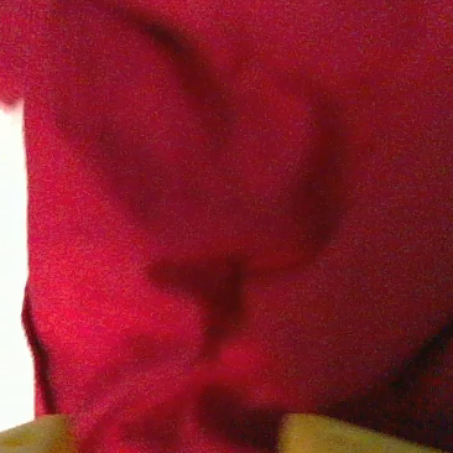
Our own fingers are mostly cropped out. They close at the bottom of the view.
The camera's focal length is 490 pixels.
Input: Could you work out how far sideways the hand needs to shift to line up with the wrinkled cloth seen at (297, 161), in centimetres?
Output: Right: 3.0 cm.
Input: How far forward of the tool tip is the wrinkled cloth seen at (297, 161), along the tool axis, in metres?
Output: 0.052 m.
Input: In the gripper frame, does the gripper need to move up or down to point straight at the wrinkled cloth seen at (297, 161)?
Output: Up.
